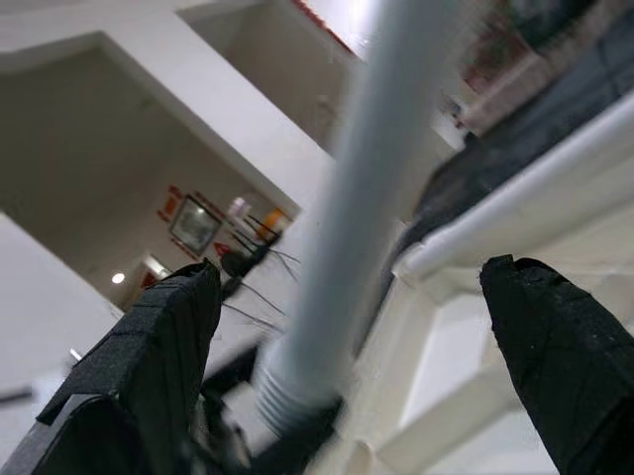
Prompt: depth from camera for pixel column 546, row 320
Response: 77 millimeters.

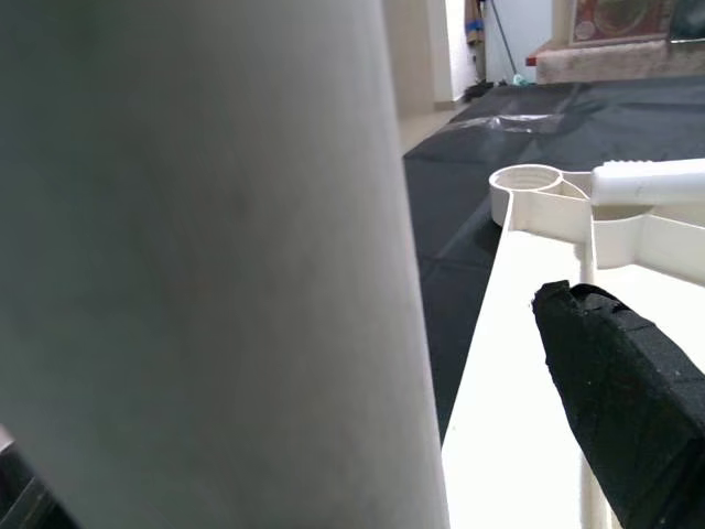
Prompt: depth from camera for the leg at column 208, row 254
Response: 39 millimeters.

